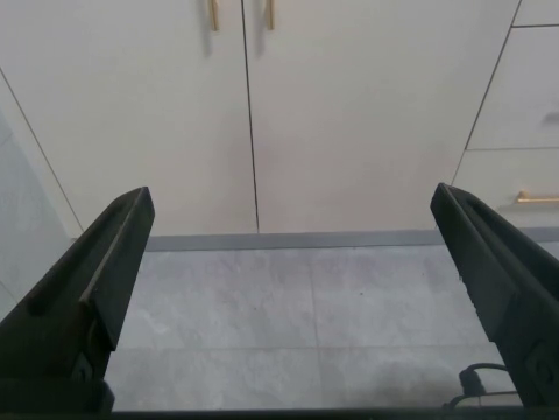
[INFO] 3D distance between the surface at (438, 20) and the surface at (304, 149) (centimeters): 30
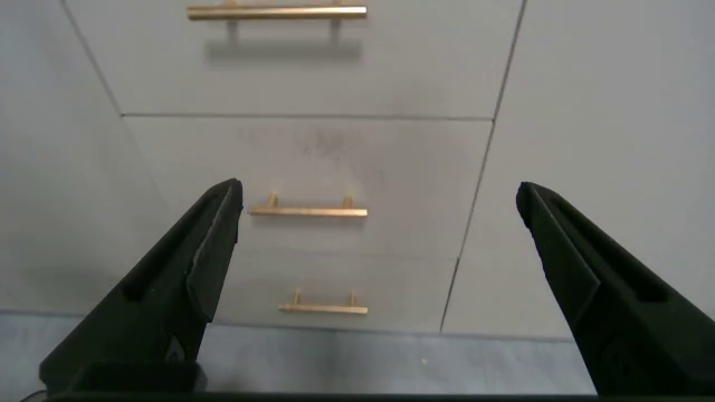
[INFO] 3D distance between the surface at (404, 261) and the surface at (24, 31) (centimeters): 52
